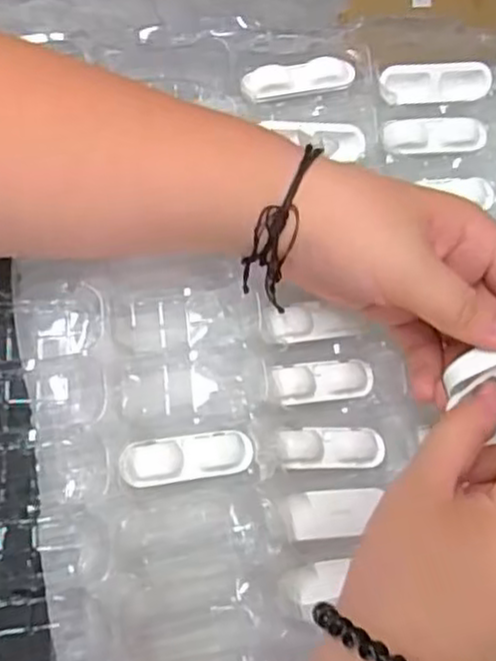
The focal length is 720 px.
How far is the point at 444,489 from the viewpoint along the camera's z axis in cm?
26.6

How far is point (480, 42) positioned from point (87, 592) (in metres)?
0.349

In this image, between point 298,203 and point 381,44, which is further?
point 381,44

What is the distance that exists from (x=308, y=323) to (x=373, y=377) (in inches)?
1.95

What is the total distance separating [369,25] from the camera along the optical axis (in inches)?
15.08

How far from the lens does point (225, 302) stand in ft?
1.217

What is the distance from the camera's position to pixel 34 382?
1.122ft

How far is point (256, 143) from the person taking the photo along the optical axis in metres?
0.295

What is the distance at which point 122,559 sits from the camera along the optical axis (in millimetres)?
335

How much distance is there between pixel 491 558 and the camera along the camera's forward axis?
0.242 meters

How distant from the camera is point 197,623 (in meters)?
0.341

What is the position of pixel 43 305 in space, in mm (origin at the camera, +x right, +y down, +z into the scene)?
(-99, -12, 352)

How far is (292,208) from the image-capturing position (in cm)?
29.5

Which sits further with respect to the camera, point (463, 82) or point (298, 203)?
point (463, 82)

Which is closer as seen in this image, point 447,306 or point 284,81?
point 447,306

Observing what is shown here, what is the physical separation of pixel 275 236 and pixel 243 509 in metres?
0.136

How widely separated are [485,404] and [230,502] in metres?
0.131

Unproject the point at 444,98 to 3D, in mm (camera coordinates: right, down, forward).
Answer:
(112, -132, 399)

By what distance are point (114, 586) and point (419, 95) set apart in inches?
11.82

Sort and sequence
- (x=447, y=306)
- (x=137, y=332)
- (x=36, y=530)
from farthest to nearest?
(x=137, y=332)
(x=36, y=530)
(x=447, y=306)

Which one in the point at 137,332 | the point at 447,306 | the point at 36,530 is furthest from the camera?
the point at 137,332

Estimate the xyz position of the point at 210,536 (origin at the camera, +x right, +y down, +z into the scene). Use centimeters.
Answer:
(-1.8, 9.7, 34.8)

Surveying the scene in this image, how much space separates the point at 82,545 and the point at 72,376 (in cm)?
7.6
